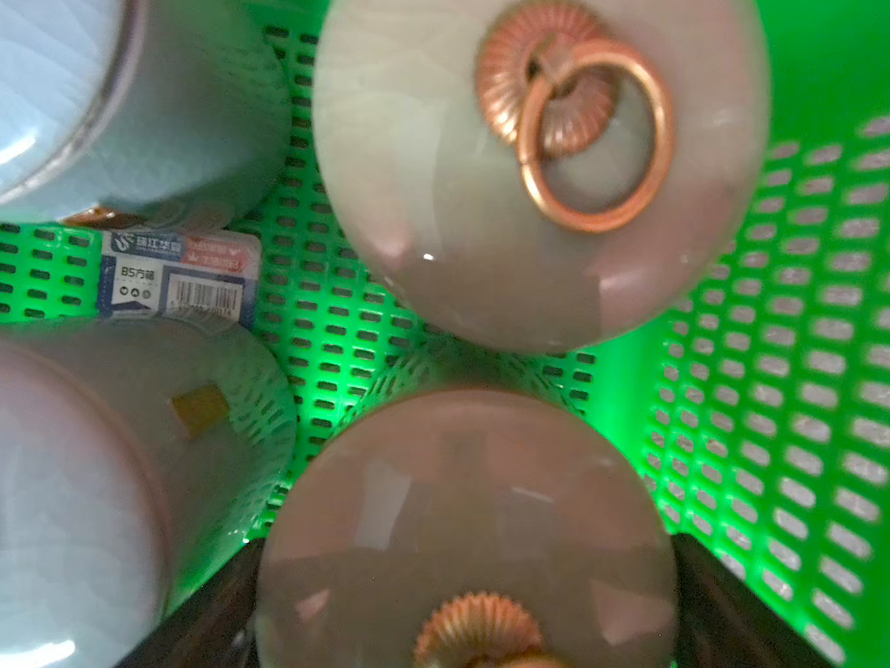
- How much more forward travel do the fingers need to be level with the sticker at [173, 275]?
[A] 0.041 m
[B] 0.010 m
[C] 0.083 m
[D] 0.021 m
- [C]
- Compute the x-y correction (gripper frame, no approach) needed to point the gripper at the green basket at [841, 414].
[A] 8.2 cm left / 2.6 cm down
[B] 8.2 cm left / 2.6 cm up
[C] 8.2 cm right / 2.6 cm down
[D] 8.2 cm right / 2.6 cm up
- [D]
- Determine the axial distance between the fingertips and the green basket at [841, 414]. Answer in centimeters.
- 1.5 cm.
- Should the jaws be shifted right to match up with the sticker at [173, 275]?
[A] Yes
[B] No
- [B]
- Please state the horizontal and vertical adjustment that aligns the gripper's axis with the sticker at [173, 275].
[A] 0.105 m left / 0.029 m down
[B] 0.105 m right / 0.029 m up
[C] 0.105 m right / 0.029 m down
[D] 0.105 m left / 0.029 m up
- [D]
